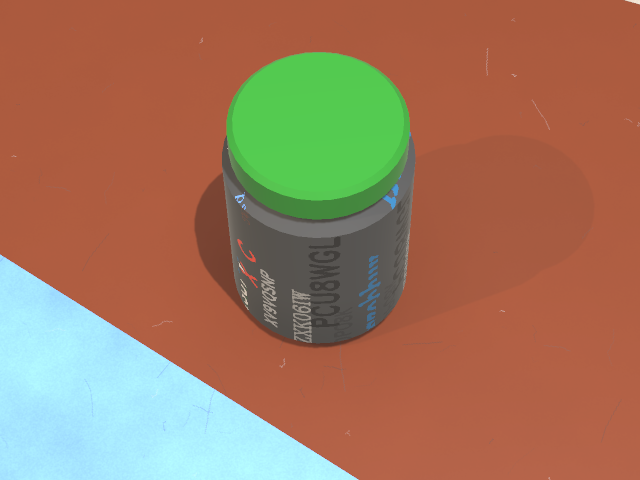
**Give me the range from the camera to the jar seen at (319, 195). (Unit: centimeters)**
47.7 centimeters

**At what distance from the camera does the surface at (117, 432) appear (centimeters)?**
54.1 centimeters

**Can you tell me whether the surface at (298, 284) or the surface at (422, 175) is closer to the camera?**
the surface at (298, 284)

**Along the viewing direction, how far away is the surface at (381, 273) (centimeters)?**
52.6 centimeters

